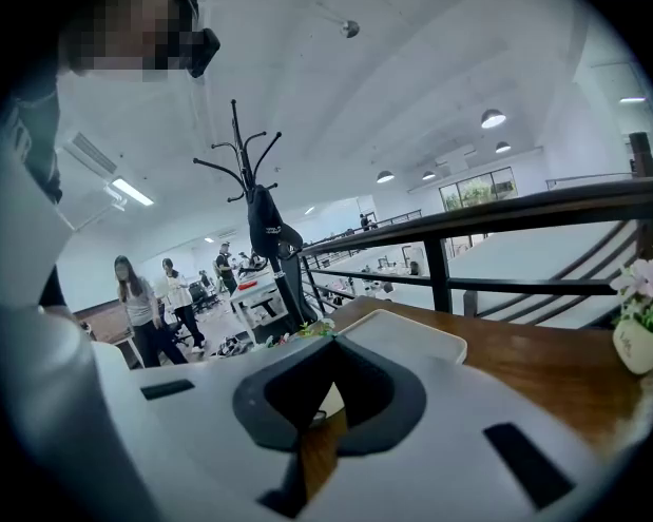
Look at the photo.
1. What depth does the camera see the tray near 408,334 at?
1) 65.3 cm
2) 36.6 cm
2
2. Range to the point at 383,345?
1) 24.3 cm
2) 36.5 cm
2
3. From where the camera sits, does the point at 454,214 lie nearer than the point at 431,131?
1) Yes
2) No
1
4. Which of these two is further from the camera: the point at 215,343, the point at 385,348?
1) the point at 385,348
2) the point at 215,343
2
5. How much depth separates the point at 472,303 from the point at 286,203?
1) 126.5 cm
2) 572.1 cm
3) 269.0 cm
3
